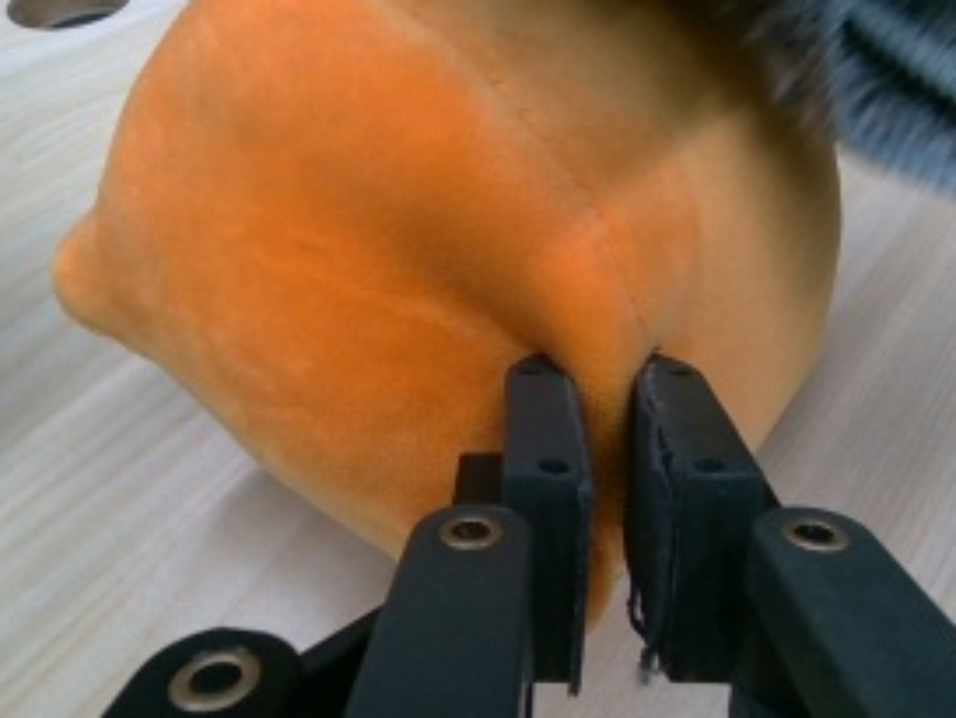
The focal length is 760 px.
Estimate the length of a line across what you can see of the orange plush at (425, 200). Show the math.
True size ≈ 8.0 cm
Edge pixels: (179, 18), (643, 362)
Size in the image = √((643 − 179)² + (362 − 18)²) = 578 px
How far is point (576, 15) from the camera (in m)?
0.097
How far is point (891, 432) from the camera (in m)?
0.188
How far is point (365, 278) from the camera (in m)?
0.105
